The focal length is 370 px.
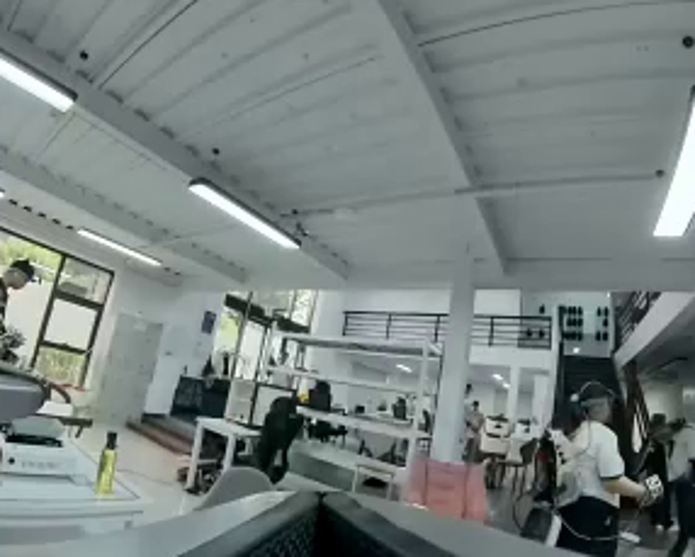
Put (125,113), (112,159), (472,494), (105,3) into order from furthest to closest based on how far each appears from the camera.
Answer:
(112,159), (472,494), (125,113), (105,3)

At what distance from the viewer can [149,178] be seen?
3.353m

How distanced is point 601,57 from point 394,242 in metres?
2.620

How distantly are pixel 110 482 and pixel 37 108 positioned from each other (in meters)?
3.088

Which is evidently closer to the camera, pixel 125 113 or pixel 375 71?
pixel 375 71

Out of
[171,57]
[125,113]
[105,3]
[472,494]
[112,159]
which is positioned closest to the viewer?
[105,3]

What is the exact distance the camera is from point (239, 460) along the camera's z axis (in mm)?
3245

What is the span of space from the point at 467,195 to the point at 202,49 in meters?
1.843

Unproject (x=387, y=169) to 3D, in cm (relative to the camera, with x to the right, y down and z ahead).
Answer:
(30.4, -82.3, 274.7)

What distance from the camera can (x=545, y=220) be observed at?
291.8 cm

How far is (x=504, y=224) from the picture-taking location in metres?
3.152

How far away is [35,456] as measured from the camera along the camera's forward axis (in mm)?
878

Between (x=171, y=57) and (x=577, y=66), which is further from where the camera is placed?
(x=171, y=57)

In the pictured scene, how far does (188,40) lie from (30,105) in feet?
5.869

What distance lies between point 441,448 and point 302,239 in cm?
262.9

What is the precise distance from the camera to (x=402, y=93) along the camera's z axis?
6.642ft

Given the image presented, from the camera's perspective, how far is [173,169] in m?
2.743

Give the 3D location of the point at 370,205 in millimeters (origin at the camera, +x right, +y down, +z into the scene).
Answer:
(200, -629, 3169)

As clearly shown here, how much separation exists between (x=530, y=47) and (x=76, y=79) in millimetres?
2754

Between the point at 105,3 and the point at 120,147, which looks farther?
the point at 120,147

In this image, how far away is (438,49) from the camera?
1694 millimetres

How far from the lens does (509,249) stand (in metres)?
3.558

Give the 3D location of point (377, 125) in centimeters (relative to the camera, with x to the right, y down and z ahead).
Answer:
(20.1, -98.6, 231.6)
